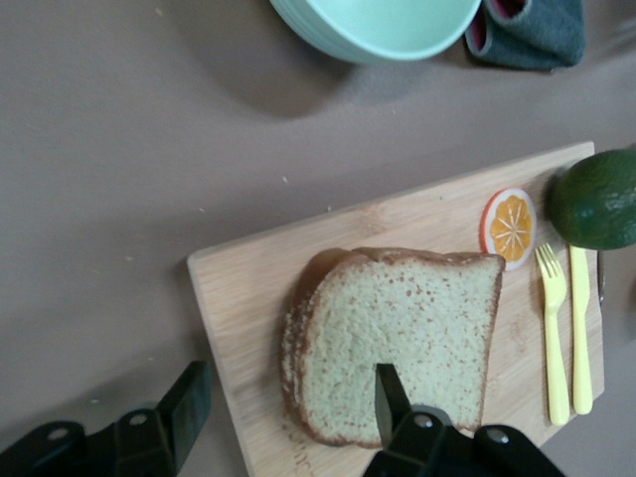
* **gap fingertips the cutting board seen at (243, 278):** 5.4 cm
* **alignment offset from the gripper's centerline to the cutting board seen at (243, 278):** left by 2.6 cm and up by 3.8 cm
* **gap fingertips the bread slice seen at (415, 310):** 8.5 cm
